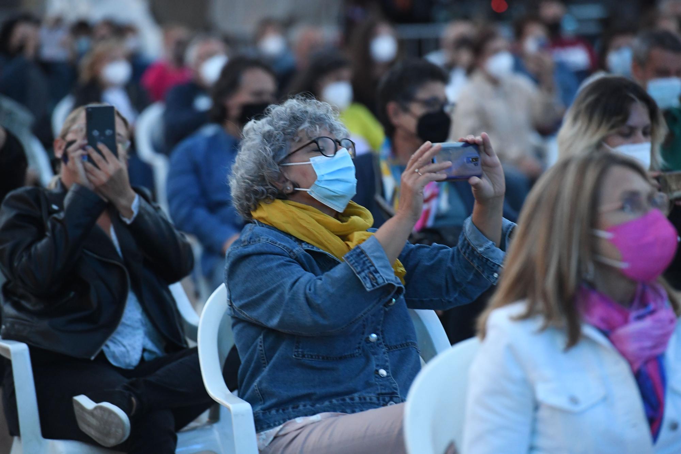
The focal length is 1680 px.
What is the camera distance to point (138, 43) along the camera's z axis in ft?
70.0

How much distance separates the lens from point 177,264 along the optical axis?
595 cm

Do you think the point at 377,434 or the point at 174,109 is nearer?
the point at 377,434

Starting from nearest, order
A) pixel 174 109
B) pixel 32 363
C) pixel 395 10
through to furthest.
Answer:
pixel 32 363 < pixel 174 109 < pixel 395 10

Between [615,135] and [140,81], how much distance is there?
495 inches

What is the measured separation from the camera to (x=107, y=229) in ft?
19.2

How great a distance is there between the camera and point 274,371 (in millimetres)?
4383

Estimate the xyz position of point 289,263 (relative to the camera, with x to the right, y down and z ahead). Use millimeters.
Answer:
(-132, 95, 4348)

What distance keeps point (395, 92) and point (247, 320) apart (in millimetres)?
3289

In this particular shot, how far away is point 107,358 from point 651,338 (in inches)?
107

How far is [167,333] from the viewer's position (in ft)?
19.3

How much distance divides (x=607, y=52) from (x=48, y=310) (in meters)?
10.7

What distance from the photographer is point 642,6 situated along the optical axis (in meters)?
25.9

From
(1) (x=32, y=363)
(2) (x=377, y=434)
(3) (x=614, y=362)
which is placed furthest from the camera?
(1) (x=32, y=363)

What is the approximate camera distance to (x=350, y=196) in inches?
188

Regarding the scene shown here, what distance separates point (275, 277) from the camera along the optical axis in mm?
4266

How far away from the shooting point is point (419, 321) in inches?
202

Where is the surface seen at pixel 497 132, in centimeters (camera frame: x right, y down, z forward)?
(108, -65, 1153)

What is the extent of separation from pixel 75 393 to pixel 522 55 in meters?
13.1

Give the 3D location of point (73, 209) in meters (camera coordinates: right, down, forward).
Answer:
(-0.84, -0.05, 5.29)

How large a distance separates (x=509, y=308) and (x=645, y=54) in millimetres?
5522

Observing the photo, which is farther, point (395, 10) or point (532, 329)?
point (395, 10)
